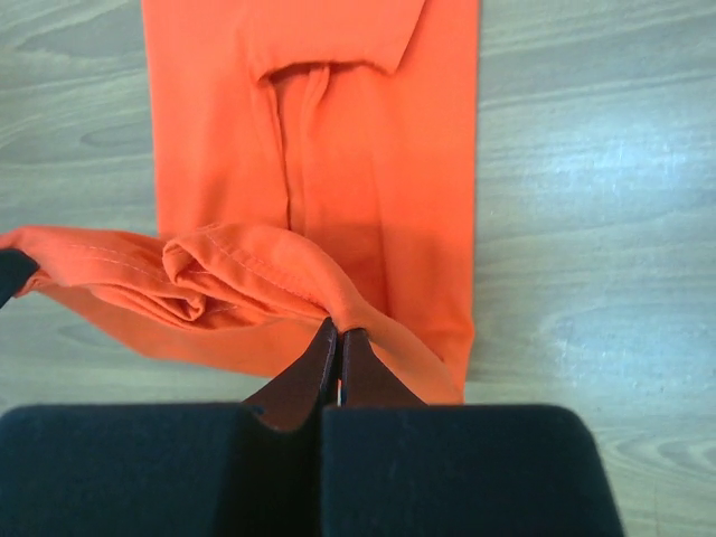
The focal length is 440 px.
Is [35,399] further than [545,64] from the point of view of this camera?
Yes

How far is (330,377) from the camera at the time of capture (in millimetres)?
96

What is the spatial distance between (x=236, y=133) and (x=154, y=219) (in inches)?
3.61

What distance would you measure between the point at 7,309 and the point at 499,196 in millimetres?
411

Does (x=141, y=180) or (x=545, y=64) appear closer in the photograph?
(x=545, y=64)

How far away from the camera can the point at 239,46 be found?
26.8cm

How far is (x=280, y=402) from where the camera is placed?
80 millimetres

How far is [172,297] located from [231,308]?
0.076 ft

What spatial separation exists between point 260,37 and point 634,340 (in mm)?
268

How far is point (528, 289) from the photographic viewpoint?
9.67 inches

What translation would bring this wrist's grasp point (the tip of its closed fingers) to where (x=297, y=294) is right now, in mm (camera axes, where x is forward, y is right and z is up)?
(8, -17, 11)

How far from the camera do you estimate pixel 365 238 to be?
0.265 meters

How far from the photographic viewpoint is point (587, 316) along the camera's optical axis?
0.238 m

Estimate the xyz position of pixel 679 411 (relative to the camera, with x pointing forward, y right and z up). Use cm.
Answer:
(23.2, 17.0, -7.5)

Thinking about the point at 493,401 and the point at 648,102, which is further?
the point at 493,401

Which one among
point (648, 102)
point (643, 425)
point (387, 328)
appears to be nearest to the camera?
point (387, 328)

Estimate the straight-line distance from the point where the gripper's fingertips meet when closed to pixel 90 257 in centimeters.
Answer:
11.4

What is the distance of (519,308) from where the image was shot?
0.249 m

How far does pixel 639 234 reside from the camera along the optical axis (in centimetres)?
22.5

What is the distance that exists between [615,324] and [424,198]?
12.4 cm

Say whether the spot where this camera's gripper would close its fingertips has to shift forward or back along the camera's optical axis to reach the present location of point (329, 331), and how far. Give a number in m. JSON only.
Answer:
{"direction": "back", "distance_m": 0.019}

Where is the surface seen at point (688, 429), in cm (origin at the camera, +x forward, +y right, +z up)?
(23.2, 17.5, -8.4)

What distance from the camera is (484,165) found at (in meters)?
0.243

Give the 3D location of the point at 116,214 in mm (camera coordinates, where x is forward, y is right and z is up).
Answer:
(323, -181, 42)

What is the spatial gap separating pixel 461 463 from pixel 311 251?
0.435ft

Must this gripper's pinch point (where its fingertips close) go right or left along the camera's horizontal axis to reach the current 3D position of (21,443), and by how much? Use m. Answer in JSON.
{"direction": "left", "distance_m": 0.019}

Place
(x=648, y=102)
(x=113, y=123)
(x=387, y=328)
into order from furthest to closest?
(x=113, y=123)
(x=648, y=102)
(x=387, y=328)
